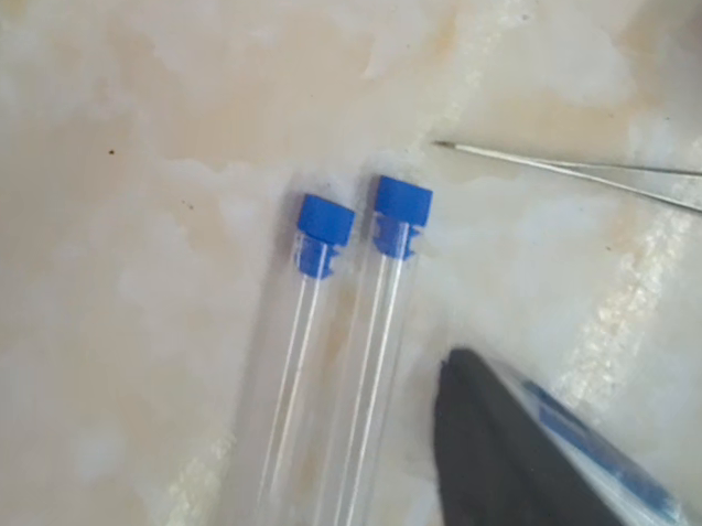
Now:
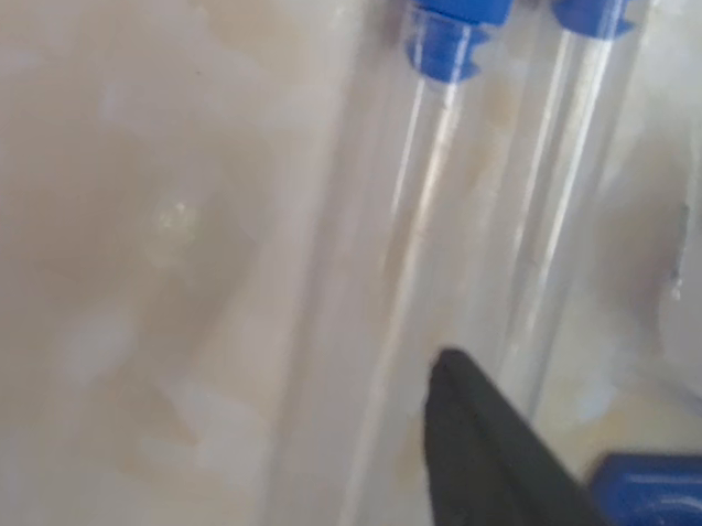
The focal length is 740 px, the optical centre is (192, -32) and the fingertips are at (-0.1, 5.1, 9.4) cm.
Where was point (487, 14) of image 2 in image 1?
[336, 239]
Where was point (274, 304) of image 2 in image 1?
[214, 432]
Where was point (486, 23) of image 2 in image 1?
[336, 244]
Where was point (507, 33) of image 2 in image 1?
[351, 255]
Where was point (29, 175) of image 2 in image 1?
[69, 327]
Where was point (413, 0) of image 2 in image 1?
[298, 229]
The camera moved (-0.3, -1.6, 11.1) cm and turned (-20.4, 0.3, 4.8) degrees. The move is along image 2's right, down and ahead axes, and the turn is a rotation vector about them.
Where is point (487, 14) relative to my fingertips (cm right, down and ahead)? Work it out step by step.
Match in image 1: (336, 239)
Lens distortion: small
With the camera's turn undone = (336, 239) rotated by (20.4, -0.3, -4.8) degrees = (334, -47)
Parallax in x = 334 - 487 = -153 px
Pixels from centre = 334 - 192 = 142 px
Depth = (focal length × move right - pixels from centre × move ahead) / parallax = (740 × (-0.3) - 142 × 11.1) / (-153) = (-222 - 1576.2) / (-153) = -1798.2 / (-153) = 11.8 cm
Right of the camera = (x - centre x) × depth / focal length = (487 - 192) × 11.8 / 740 = 4.7 cm
Down from the camera = (y - centre y) × depth / focal length = (14 - (-32)) × 11.8 / 740 = 0.7 cm
Offset = (right, down, depth) - fingertips = (4.7, 0.7, 11.8) - (-0.1, 5.1, 9.4) = (4.8, -4.4, 2.4) cm
Is that point where the fingertips would close? no
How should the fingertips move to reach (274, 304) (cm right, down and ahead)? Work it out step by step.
Match in image 1: (214, 432)
Lens distortion: small, but non-square pixels can throw off triangulation
Depth by eye ≈ 13.8 cm
Right of the camera ≈ 1.5 cm
Down from the camera ≈ 5.9 cm
Offset = (right, down, depth) - fingertips = (1.5, 5.9, 13.8) - (-0.1, 5.1, 9.4) = (1.6, 0.8, 4.4) cm
Is that point where the fingertips would close? no
